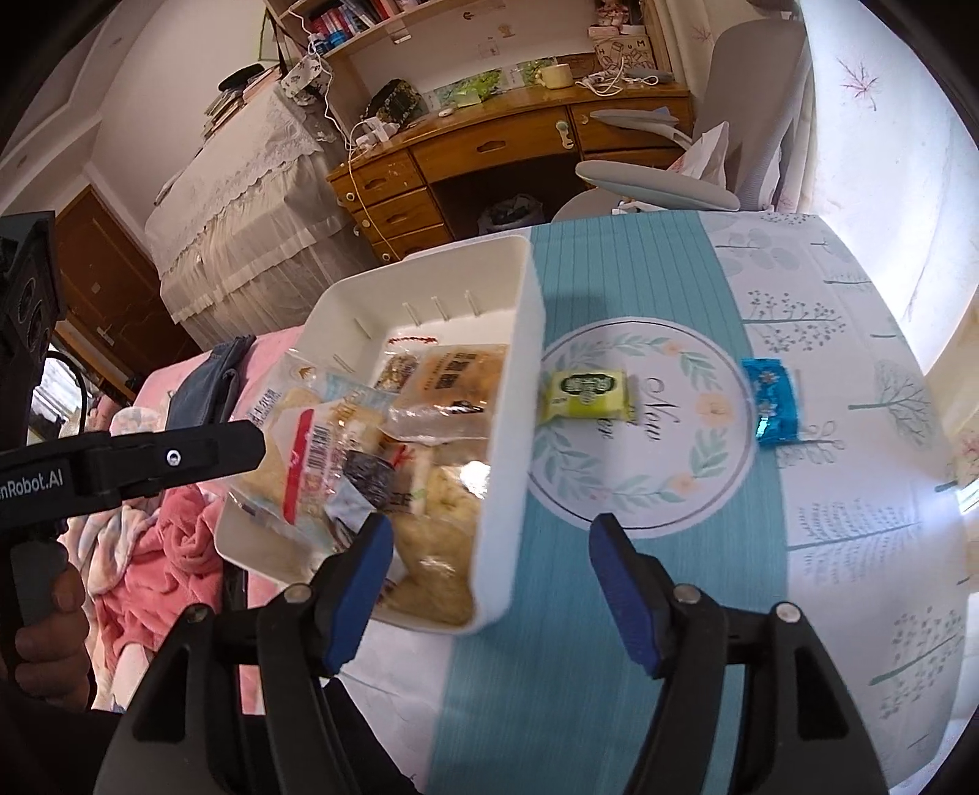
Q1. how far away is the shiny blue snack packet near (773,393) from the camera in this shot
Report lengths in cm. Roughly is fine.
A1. 22 cm

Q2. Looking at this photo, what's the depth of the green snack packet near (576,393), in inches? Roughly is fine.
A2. 11 in

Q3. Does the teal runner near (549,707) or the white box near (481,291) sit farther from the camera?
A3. the white box

